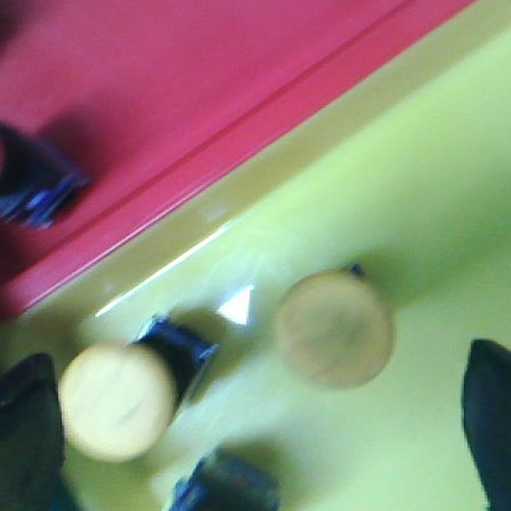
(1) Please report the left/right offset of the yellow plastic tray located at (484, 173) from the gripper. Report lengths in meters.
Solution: right: 0.094
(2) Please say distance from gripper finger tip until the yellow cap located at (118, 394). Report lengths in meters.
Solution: 0.098
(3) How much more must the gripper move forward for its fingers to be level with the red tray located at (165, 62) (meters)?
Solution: 0.192
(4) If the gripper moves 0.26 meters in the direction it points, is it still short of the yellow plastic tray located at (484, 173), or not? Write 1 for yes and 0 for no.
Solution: 0
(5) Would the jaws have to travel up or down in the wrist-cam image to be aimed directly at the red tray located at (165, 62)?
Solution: up
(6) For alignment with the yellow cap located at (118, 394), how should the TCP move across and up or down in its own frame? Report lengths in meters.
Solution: left: 0.048, down: 0.050
